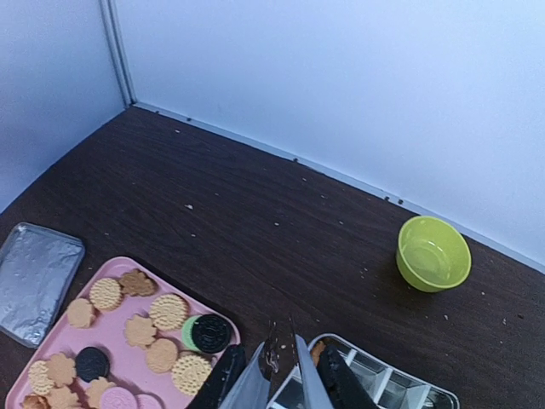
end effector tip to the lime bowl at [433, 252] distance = 37.0 centimetres
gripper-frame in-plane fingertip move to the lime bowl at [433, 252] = right: 23.0 centimetres, then down: 13.3 centimetres
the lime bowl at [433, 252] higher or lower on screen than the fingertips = higher
